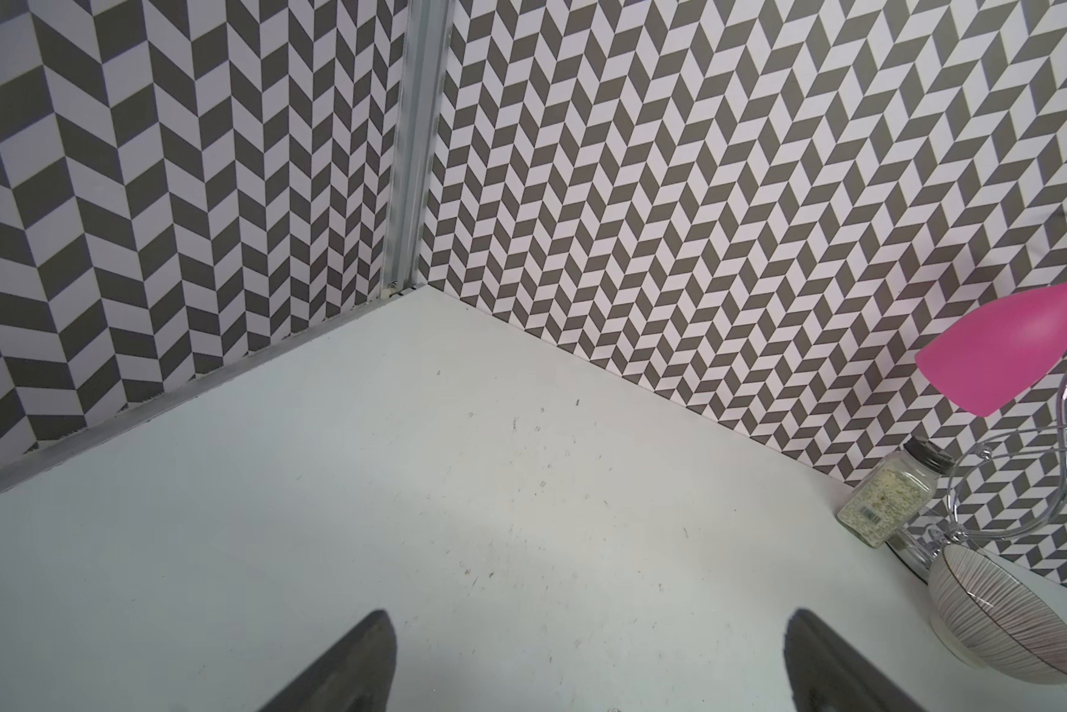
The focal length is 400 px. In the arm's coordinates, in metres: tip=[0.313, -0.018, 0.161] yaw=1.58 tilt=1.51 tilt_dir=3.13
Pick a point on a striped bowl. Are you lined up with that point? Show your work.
Striped bowl: pixel (1004, 638)
Going straight down, the gripper lands: below the picture
Gap right in the picture ≈ 0.390 m
Gap up in the picture ≈ 0.127 m
Picture right, in the arm's axes = (cos(yaw), sin(yaw)) = (cos(1.58), sin(1.58)) = (-0.009, 1.000)
Picture up, in the arm's axes = (-sin(yaw), cos(yaw)) = (-1.000, -0.009)
Move = gap right × picture right + gap up × picture up = 0.390 × (-0.009, 1.000) + 0.127 × (-1.000, -0.009) = (-0.131, 0.389) m
New position = tip + move = (0.313, -0.018) + (-0.131, 0.389) = (0.182, 0.371) m
Length of the move = √((-0.131)² + 0.389²) = 0.410 m
Lined up (within 0.02 m)? 0.410 ≥ 0.02, so no
